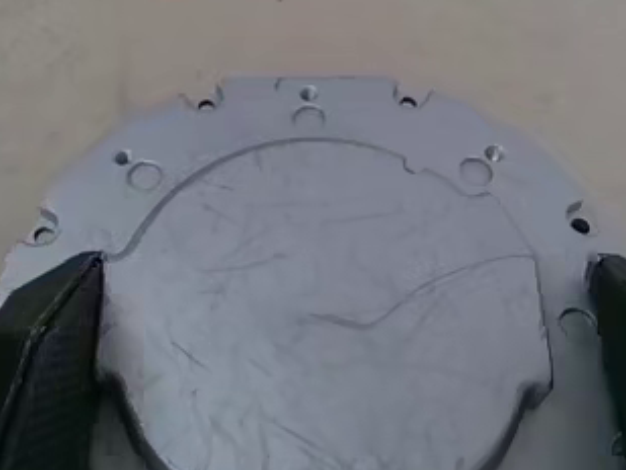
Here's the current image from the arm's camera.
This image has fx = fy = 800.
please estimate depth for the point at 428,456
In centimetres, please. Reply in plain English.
The point at 428,456 is at a depth of 9.0 cm.
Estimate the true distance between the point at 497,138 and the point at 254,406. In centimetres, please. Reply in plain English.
Going straight from the point at 497,138 to the point at 254,406 covers 5.3 cm.
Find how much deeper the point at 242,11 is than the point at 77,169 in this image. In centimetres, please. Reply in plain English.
The distance from the camera to the point at 242,11 exceeds that to the point at 77,169 by 7.7 cm.
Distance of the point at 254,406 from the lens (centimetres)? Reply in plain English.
Seen from the camera, the point at 254,406 lies at a depth of 9.3 cm.
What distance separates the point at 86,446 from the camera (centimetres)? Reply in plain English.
The point at 86,446 has a depth from the camera of 9.1 cm.
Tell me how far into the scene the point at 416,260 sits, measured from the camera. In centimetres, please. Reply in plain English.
The distance between the lens and the point at 416,260 is 10.2 cm.
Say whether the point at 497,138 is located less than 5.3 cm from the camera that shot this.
no
